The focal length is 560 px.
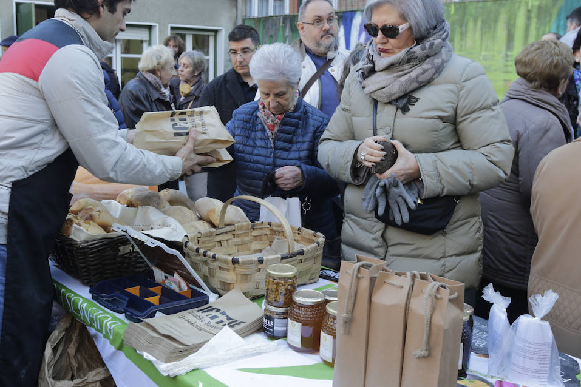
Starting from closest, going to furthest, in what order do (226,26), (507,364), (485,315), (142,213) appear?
(507,364) → (142,213) → (485,315) → (226,26)

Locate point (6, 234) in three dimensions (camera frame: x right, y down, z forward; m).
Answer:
(-1.00, 0.14, 1.91)

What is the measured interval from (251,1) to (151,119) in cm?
1267

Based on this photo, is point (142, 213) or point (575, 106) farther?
point (575, 106)

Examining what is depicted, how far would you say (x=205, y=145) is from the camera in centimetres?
244

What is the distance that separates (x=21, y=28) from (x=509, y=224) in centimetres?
896

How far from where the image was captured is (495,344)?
1584 mm

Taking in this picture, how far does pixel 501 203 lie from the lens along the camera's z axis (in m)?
2.86

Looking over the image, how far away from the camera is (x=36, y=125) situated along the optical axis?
73.7 inches

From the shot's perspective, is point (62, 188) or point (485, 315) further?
point (485, 315)

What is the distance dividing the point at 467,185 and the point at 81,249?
150 centimetres

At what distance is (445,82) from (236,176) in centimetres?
126

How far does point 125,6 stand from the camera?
214 cm

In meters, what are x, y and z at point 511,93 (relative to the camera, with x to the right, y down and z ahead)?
(1.14, -0.52, 2.94)

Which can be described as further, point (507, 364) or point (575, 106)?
point (575, 106)

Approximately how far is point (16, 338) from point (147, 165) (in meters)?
0.79

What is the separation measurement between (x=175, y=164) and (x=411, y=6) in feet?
3.63

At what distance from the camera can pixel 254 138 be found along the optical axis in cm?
285

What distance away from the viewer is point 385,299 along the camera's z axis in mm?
1213

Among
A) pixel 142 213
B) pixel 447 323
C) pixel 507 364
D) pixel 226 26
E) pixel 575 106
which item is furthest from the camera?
pixel 226 26

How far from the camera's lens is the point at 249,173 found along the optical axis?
9.32 feet

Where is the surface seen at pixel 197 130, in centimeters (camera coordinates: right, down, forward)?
(-41, -28, 243)

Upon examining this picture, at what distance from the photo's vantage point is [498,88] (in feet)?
29.1
